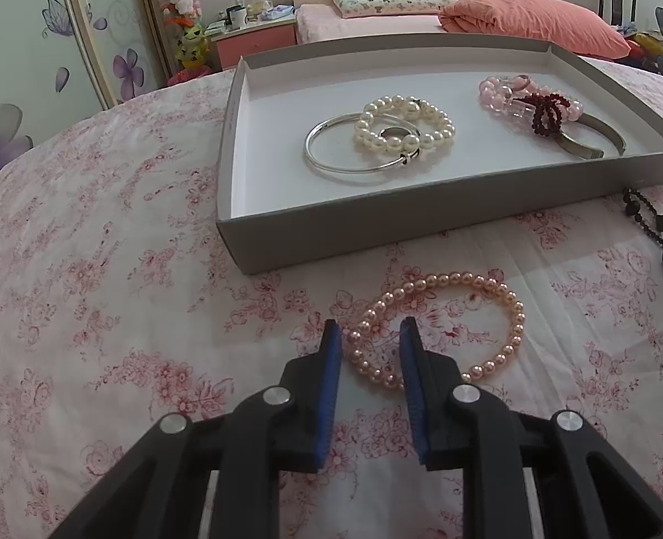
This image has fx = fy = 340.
Measured from the camera, the closer of point (370, 133) and point (348, 452) is point (348, 452).
Point (318, 362) has a depth from the camera of 9.3 cm.
From the camera's viewpoint, the closer of point (350, 181) and point (401, 113) is point (350, 181).
